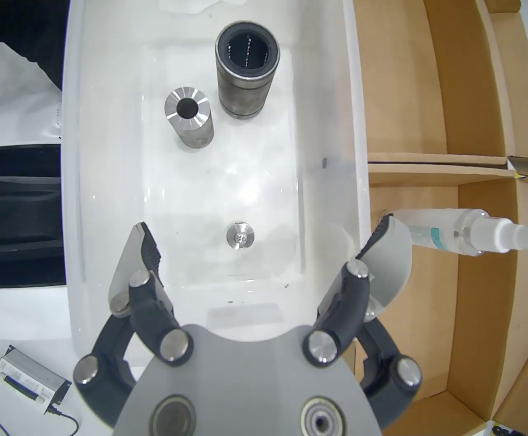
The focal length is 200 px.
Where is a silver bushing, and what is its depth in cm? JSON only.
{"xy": [189, 117], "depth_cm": 17.4}
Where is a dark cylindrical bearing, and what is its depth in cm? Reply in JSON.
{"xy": [247, 70], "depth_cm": 15.0}
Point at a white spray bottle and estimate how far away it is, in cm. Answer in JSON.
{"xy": [454, 235], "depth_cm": 15.2}
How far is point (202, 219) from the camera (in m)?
0.212
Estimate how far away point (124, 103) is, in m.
0.200
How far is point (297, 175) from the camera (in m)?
0.226
